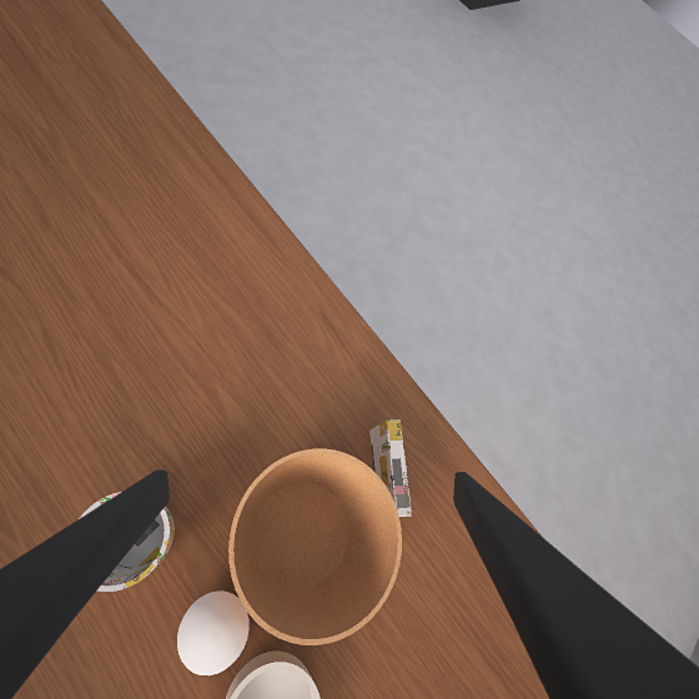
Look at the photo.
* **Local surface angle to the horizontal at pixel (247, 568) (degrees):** 75
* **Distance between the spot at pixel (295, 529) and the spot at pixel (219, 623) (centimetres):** 7.2
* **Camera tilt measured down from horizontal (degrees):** 62
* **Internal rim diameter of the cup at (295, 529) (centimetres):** 9.2
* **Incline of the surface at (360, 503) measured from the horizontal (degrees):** 76
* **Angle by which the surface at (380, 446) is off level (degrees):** 90
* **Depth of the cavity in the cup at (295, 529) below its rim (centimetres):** 6.7
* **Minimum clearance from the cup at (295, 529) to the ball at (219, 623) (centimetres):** 0.9
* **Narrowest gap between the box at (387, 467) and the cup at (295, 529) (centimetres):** 1.2
